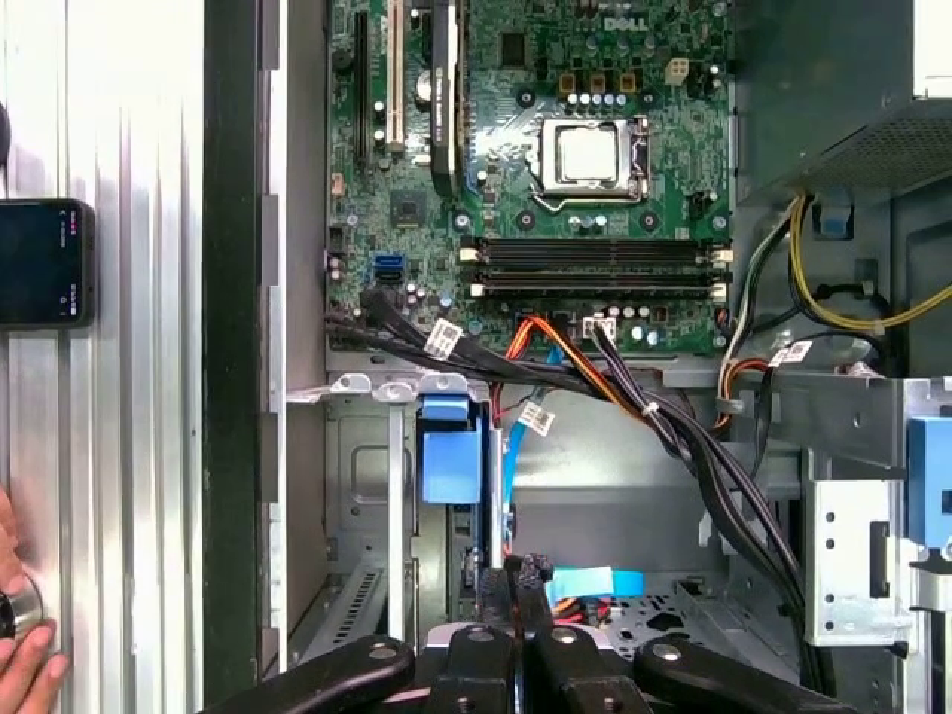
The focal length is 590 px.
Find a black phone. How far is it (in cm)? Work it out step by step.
Pixel: (36, 261)
Edges: (48, 198), (48, 327)
Size in the image = 327 - 198 = 129 px
Physical size: about 8.0 cm
Depth = focal length * physical size / size in the image = 590 * 8.0 / 129 = 36.6 cm
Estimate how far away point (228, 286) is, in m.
0.198
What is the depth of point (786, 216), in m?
0.349
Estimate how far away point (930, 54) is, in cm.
21.7
